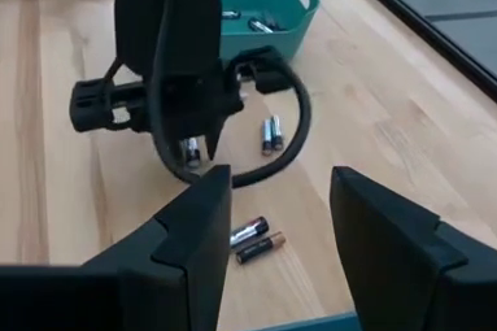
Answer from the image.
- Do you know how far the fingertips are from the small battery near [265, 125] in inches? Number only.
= 13.2
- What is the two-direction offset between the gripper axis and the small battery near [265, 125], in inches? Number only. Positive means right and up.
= 0.4, -4.7
